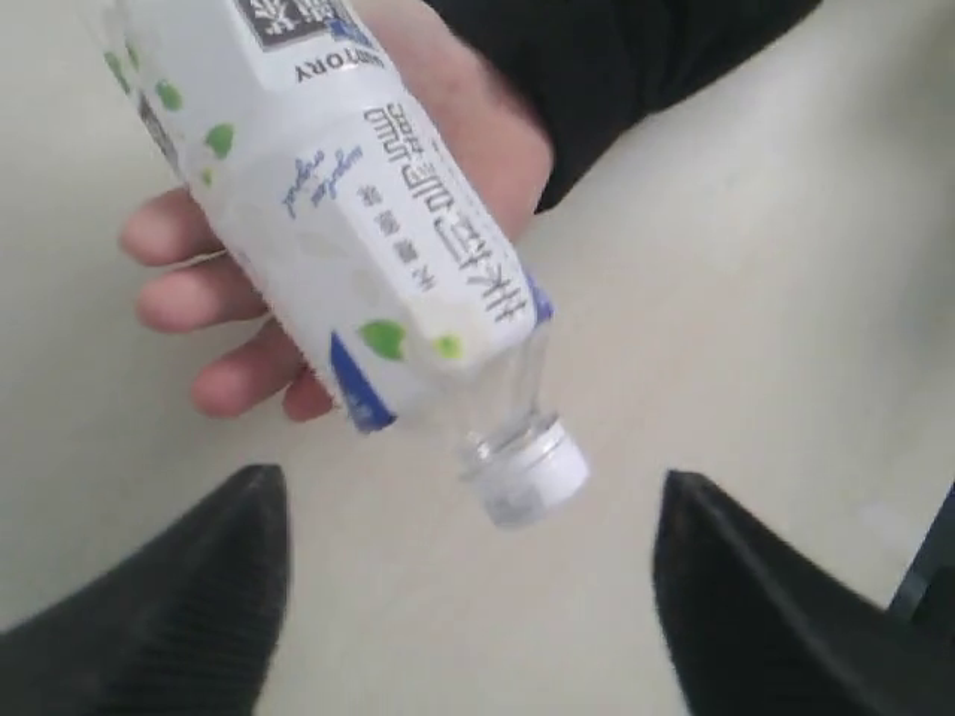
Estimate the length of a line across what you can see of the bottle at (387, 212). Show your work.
Real size ≈ 4.3 cm
Edge pixels: (265, 296), (457, 166)
Size in the image = √((457 - 265)² + (296 - 166)²) = 232 px
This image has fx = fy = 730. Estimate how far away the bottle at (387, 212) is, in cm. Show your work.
Distance from the camera = focal length × real size / size in the image = 730 × 4.3 / 232 = 13.5 cm
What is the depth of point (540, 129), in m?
0.221
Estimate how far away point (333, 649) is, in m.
0.282
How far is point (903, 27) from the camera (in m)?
0.423
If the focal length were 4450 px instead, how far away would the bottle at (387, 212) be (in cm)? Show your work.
Distance from the camera = focal length × real size / size in the image = 4450 × 4.3 / 232 = 82.5 cm
